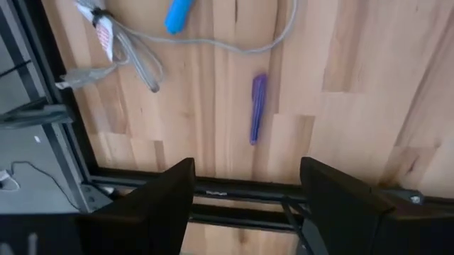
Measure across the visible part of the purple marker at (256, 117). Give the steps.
Real size ~ 8.4 cm
Opposite edges: (254, 145), (260, 73)
Apparent size = sqrt((260 - 254)**2 + (145 - 73)**2) = 72 px
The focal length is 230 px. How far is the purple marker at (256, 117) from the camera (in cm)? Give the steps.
Distance = focal length * real size / apparent size = 230 * 8.4 / 72 = 26.8 cm
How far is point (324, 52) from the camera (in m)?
0.222
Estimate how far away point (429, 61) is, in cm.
21.3
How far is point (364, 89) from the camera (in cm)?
23.4
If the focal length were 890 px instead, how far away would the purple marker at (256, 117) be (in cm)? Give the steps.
Distance = focal length * real size / apparent size = 890 * 8.4 / 72 = 103.8 cm
